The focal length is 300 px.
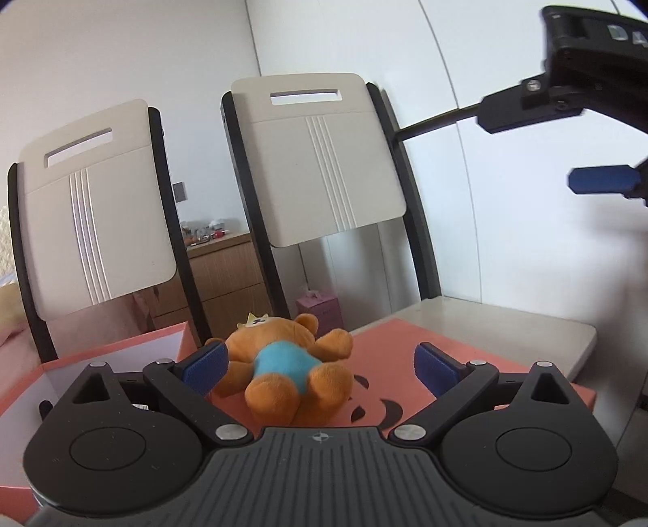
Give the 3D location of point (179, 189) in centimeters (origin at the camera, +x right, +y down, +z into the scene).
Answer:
(-62.9, -36.6, 121.3)

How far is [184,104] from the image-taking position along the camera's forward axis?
1.158 meters

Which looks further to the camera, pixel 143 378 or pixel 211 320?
pixel 211 320

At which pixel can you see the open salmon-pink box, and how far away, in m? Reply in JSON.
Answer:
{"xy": [122, 357], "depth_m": 0.376}

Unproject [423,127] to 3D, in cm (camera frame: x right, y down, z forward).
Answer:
(20.1, -28.3, 52.3)

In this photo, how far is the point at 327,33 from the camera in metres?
0.686

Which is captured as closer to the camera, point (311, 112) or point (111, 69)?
point (311, 112)

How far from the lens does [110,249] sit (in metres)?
0.402

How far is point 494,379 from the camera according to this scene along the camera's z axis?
0.081 m

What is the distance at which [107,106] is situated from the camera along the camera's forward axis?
1.001 meters

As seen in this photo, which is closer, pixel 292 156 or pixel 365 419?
pixel 365 419

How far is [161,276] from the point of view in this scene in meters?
0.436

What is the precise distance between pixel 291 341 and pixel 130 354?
0.269 meters

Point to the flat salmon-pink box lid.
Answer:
(409,345)

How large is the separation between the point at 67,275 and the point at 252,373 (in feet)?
1.231

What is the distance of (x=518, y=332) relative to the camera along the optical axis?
36.8cm

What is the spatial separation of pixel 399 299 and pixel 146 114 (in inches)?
29.06

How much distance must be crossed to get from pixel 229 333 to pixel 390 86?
854 millimetres

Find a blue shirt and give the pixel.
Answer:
[284,365]

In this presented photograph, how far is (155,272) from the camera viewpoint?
0.431m
